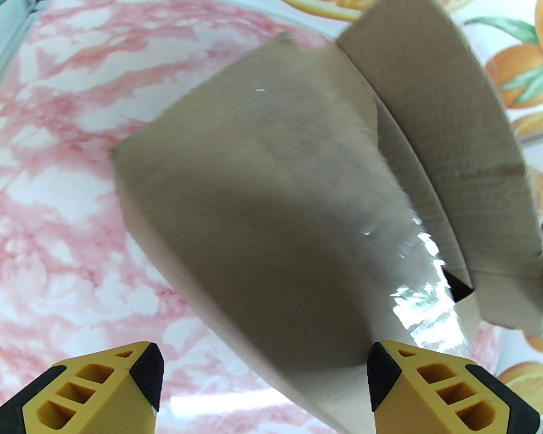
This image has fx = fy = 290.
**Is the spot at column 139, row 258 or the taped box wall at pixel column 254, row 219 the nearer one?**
the taped box wall at pixel column 254, row 219

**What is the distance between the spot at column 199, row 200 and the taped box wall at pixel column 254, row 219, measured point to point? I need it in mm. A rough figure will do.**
17 mm

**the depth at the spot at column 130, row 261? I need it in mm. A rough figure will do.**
223 mm

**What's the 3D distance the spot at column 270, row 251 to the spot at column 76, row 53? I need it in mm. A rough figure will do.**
306 mm

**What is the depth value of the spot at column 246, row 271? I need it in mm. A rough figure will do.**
84 mm

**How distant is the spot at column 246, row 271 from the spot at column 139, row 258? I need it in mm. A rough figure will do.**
176 mm

